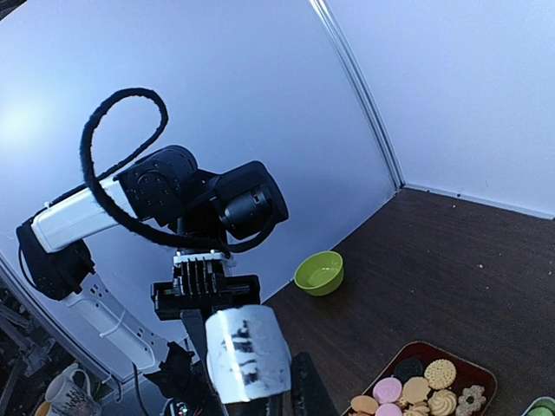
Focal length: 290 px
<question>Depth reading at the spot at (187, 83) (inches)? No need to be exact.</question>
<answer>23 inches</answer>
<question>What's the range from the camera to the spot at (415, 242) (inches)? No need to be exact.</question>
<answer>24 inches</answer>
<question>depth from camera for the spot at (44, 87)
In inches, please. No need to be exact.</question>
<answer>18 inches</answer>
<question>how about the spot at (71, 152), is it farther than 40 inches from the camera</question>
<answer>no</answer>
<question>The spot at (274, 161) is further than the spot at (216, 350) by how much (inches)? No need to be exact.</question>
<answer>25 inches</answer>
